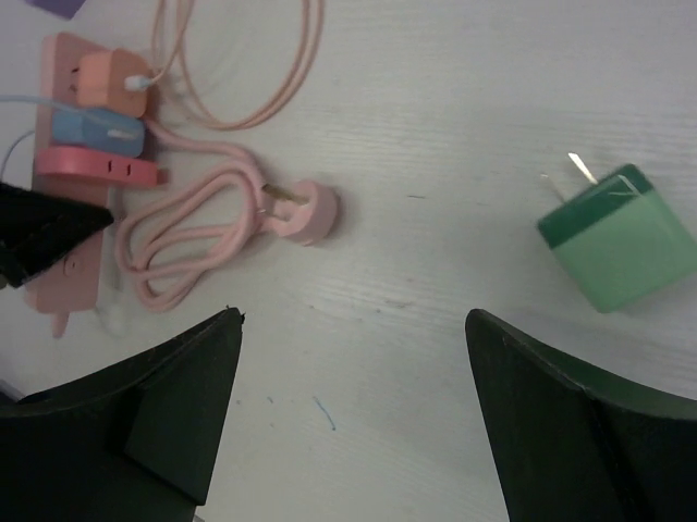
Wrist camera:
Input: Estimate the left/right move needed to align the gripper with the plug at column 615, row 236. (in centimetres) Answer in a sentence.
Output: The lateral move that lines the hand up with the plug at column 615, row 236 is 9.7 centimetres to the right.
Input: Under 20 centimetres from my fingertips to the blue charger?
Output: nope
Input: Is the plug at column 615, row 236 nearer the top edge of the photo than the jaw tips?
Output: Yep.
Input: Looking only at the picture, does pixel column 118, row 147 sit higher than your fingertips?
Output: Yep.
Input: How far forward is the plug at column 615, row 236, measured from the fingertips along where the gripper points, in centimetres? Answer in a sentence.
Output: Along where the gripper points, the separation between its tips and the plug at column 615, row 236 is 2.7 centimetres.
